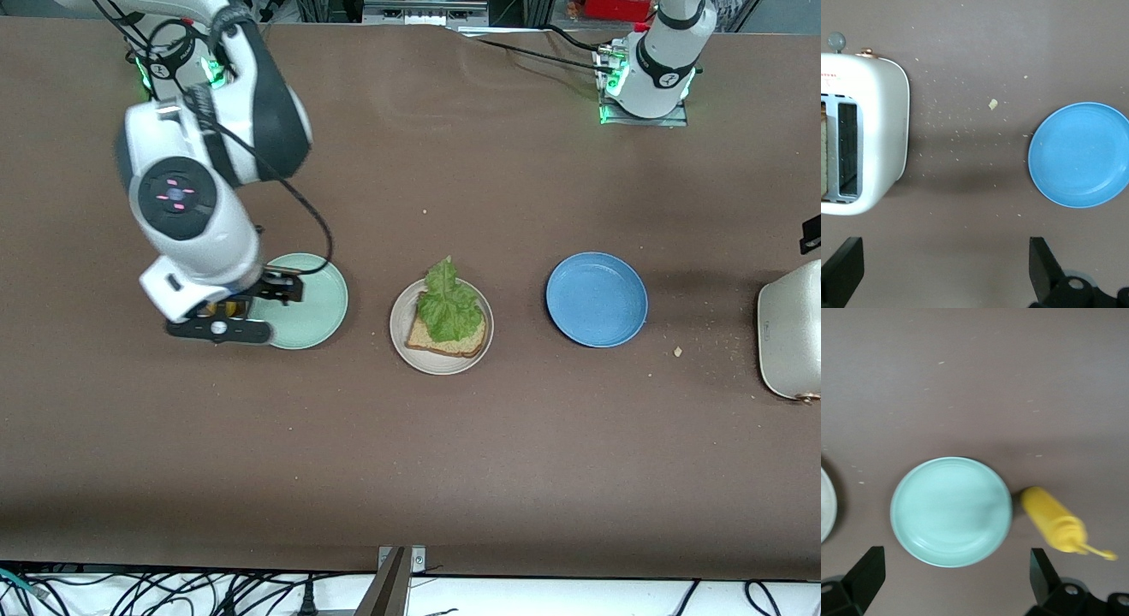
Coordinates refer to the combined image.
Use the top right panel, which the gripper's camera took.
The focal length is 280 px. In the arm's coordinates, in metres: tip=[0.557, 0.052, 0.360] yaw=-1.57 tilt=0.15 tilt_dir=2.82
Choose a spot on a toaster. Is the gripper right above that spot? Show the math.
Toaster: pixel (876, 126)
Spot straight below the gripper: (968, 125)
Error right in the image: about -0.115 m
Error up in the image: about 0.029 m
Image right, in the arm's axes = (cos(yaw), sin(yaw)) = (cos(-1.57), sin(-1.57)) = (0.001, -1.000)
Image up, in the arm's axes = (-sin(yaw), cos(yaw)) = (1.000, 0.001)
Move = error right * image right + error up * image up = -0.115 * (0.001, -1.000) + 0.029 * (1.000, 0.001) = (0.029, 0.115) m
New position = tip + move = (0.557, 0.052) + (0.029, 0.115) = (0.586, 0.167) m
Distance to move = sqrt(0.029^2 + 0.115^2) = 0.119 m
Lined up (within 0.02 m)? 0.119 >= 0.02, so no
